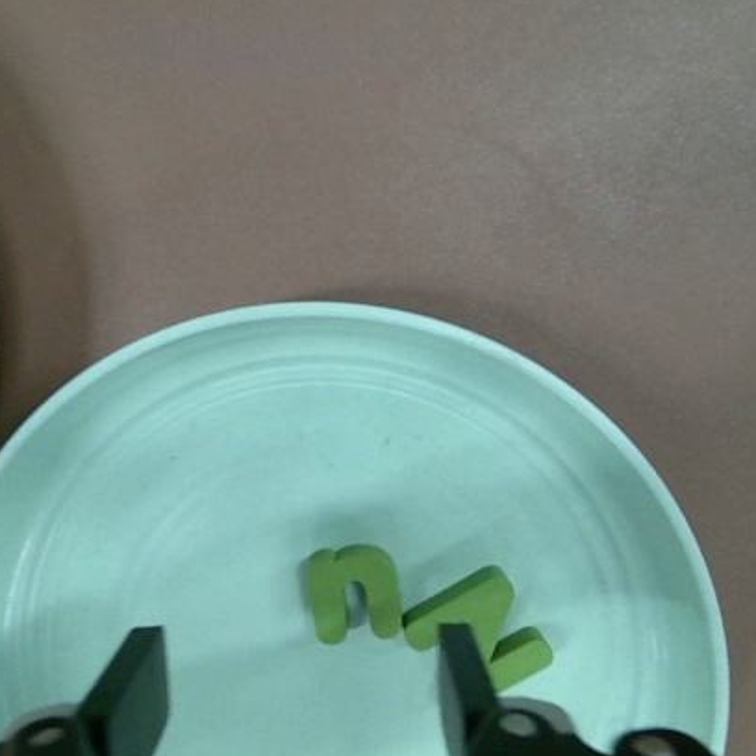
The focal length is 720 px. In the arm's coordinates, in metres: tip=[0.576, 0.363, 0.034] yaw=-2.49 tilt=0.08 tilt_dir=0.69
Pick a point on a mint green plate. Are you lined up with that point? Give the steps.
Mint green plate: at (247, 440)
Spot straight below the gripper: (315, 605)
Offset right in the image ≈ -0.019 m
Offset up in the image ≈ 0.043 m
Image right, in the arm's axes = (cos(yaw), sin(yaw)) = (cos(-2.49), sin(-2.49)) = (-0.795, -0.606)
Image up, in the arm's axes = (-sin(yaw), cos(yaw)) = (0.606, -0.795)
Move = offset right × image right + offset up × image up = -0.019 × (-0.795, -0.606) + 0.043 × (0.606, -0.795) = (0.041, -0.023) m
New position = tip + move = (0.576, 0.363) + (0.041, -0.023) = (0.617, 0.340) m
Length of the move = √(0.041² + (-0.023)²) = 0.047 m
Lined up (within 0.02 m)? 0.047 ≥ 0.02, so no
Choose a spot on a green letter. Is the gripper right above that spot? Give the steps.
Green letter: at (367, 566)
Spot straight below the gripper: (315, 605)
Offset right in the image ≈ 0.013 m
Offset up in the image ≈ 0.011 m
Image right, in the arm's axes = (cos(yaw), sin(yaw)) = (cos(-2.49), sin(-2.49)) = (-0.795, -0.606)
Image up, in the arm's axes = (-sin(yaw), cos(yaw)) = (0.606, -0.795)
Move = offset right × image right + offset up × image up = 0.013 × (-0.795, -0.606) + 0.011 × (0.606, -0.795) = (-0.004, -0.017) m
New position = tip + move = (0.576, 0.363) + (-0.004, -0.017) = (0.572, 0.346) m
Length of the move = √((-0.004)² + (-0.017)²) = 0.017 m
Lined up (within 0.02 m)? 0.017 < 0.02, so yes
